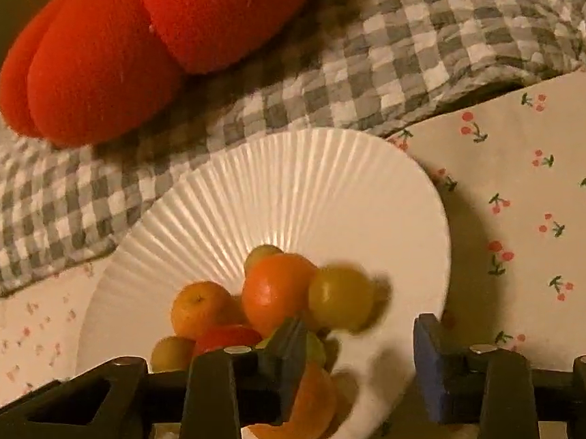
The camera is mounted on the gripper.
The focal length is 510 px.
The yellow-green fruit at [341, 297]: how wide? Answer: Around 1.1in across.
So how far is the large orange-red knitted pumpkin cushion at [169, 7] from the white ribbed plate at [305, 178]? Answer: Around 5.7in.
